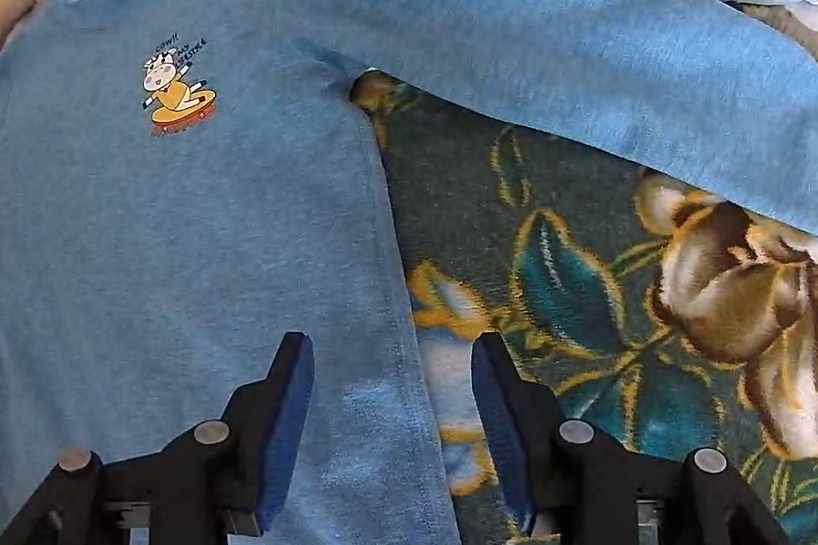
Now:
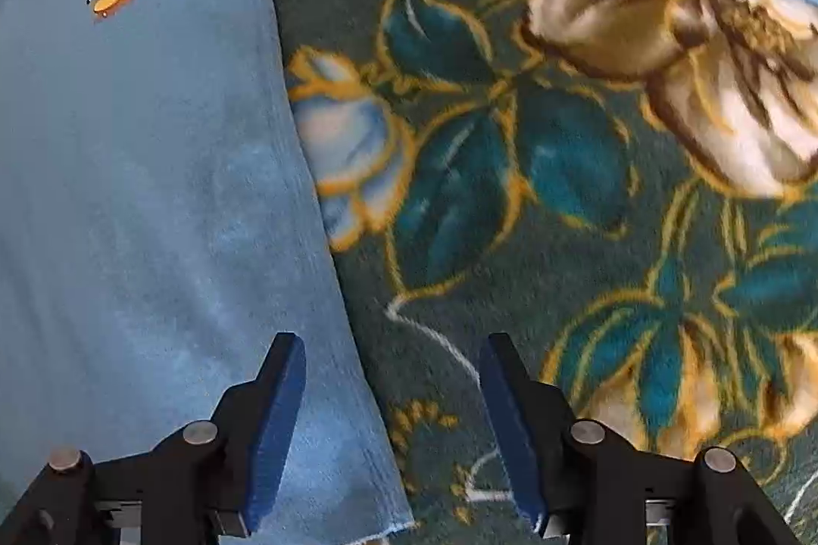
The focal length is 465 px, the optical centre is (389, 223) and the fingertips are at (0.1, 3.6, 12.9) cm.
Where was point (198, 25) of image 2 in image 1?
[295, 193]
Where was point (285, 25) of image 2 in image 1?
[403, 226]
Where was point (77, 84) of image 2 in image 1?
[128, 205]
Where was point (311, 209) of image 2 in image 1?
[435, 455]
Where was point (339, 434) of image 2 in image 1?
out of view
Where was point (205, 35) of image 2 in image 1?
[304, 211]
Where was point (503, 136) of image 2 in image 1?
[623, 408]
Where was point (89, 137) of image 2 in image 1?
[146, 281]
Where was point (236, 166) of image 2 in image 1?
[354, 400]
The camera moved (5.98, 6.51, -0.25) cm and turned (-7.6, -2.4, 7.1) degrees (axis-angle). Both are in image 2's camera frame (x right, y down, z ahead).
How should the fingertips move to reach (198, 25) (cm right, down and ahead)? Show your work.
Same point in image 1: (295, 193)
Lens distortion: too large to triangulate
Depth by eye ≈ 20.3 cm
Right of the camera ≈ -9.5 cm
Down from the camera ≈ -9.9 cm
From the fingertips = (right, down, depth) - fingertips = (-9.5, -9.9, 20.3) - (0.1, 3.6, 12.9) = (-9.6, -13.5, 7.4) cm
Between the fingers? no
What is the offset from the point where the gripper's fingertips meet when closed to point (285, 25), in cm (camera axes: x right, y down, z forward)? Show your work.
Same point in image 1: (403, 226)
Lens distortion: too large to triangulate
Depth by eye ≈ 19.5 cm
Right of the camera ≈ -4.7 cm
Down from the camera ≈ -9.0 cm
From the fingertips = (right, down, depth) - fingertips = (-4.7, -9.0, 19.5) - (0.1, 3.6, 12.9) = (-4.8, -12.6, 6.6) cm
Between the fingers? no
